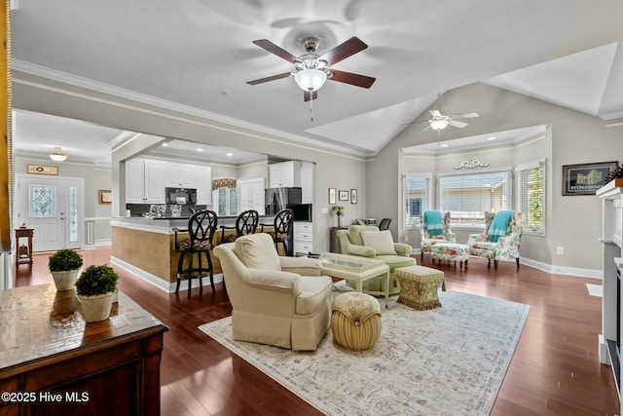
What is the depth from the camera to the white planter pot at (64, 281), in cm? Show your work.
Opposite edges: (50, 272), (78, 272)
Actual size across the view ~ 13.8 cm
Apparent size = 78 - 50 = 28 px
Focal length ~ 280 px
Depth = focal length * actual size / apparent size = 280 * 13.8 / 28 = 138.0 cm
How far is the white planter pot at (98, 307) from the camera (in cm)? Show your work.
Opposite edges: (77, 296), (113, 296)
Actual size across the view ~ 13.2 cm
Apparent size = 113 - 77 = 36 px
Depth = focal length * actual size / apparent size = 280 * 13.2 / 36 = 102.7 cm
